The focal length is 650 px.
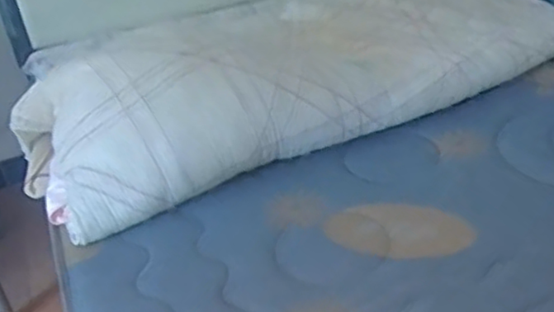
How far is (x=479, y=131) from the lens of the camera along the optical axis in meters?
1.58

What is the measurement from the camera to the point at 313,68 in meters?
1.56

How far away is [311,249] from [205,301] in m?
0.22

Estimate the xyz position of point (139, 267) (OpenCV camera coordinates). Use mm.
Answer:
(-261, 214, 1287)

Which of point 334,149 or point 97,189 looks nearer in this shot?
point 97,189

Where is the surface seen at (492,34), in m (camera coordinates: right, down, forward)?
(0.614, -0.347, 1.816)

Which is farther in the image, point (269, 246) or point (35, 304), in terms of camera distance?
point (35, 304)

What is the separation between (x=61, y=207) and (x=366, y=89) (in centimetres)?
73.4

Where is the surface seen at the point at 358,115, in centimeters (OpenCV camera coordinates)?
(19.7, -9.8, 156.4)

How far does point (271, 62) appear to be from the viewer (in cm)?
154.7

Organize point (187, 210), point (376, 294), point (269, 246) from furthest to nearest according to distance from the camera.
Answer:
1. point (187, 210)
2. point (269, 246)
3. point (376, 294)

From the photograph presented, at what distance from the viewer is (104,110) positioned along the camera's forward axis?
4.779 feet

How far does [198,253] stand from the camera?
1275 mm

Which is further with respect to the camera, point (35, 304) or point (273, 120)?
point (35, 304)

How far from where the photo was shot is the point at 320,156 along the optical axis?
5.161ft

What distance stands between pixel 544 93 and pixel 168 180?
1.00 metres

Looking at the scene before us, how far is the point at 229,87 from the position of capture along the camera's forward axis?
58.48 inches

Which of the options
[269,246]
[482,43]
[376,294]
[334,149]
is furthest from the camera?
[482,43]

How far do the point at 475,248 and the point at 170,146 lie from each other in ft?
2.19

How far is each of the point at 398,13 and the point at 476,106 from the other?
451mm

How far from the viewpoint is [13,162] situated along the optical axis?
96.53 inches

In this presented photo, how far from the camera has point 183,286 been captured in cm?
121.8

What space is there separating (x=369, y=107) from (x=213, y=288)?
0.61 m
